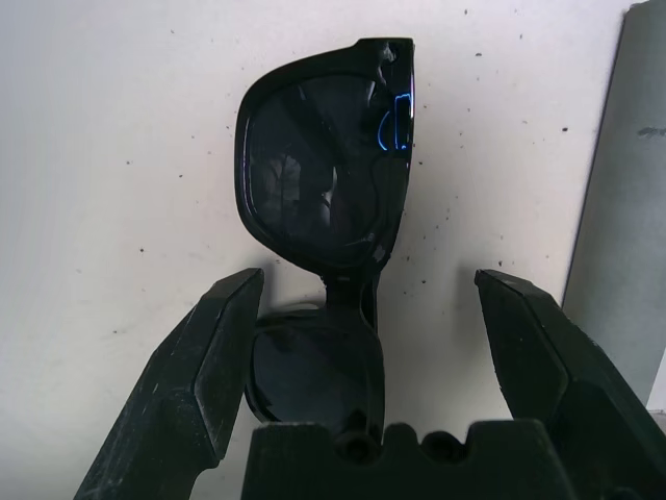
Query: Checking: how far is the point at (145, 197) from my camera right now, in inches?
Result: roughly 5.1 in
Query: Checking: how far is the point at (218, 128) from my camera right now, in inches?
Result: roughly 4.8 in
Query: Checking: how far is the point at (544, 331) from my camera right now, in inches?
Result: roughly 3.5 in
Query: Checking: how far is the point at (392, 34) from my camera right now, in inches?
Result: roughly 4.6 in
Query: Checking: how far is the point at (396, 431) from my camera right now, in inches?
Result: roughly 2.4 in
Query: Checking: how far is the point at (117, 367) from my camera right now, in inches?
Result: roughly 5.9 in
